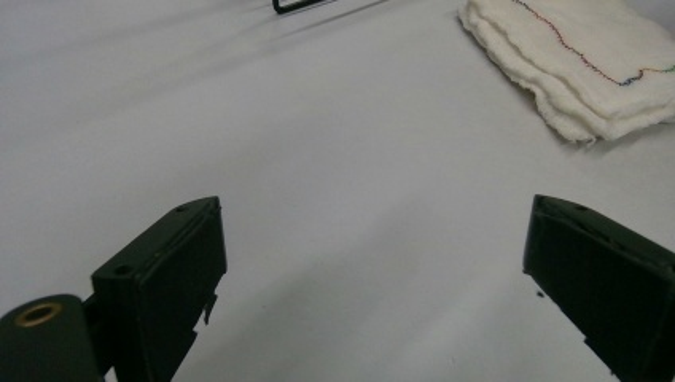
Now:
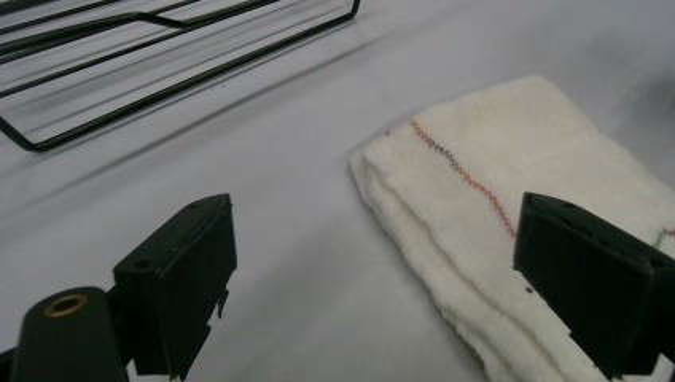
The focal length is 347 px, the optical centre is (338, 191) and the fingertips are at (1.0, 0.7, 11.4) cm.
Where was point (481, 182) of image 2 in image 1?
[545, 16]
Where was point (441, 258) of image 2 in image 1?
[526, 62]
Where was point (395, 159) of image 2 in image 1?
[488, 2]
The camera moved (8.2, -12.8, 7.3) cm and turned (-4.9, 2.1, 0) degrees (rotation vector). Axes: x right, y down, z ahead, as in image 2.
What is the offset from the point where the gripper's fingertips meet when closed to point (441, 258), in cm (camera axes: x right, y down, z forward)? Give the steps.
In image 1: (526, 62)
Lens distortion: small
Without the rotation = (526, 62) rotated by (4.9, -2.1, 0) degrees = (516, 30)
Disparity in y = 30 - 258 = -228 px
Pixels from centre = 30 - 191 = -161 px
Depth = (focal length × move down - pixels from centre × move ahead) / disparity = (347 × (-12.8) - (-161) × 7.3) / (-228) = (-4441.6 - (-1175.3)) / (-228) = -3266.3 / (-228) = 14.3 cm
Right of the camera = (x - centre x) × depth / focal length = (441 - 338) × 14.3 / 347 = 4.2 cm
Down from the camera = (y - centre y) × depth / focal length = (258 - 191) × 14.3 / 347 = 2.8 cm
From the fingertips = (right, down, depth) - fingertips = (4.2, 2.8, 14.3) - (1.0, 0.7, 11.4) = (3.2, 2.1, 2.9) cm
Between the fingers? no
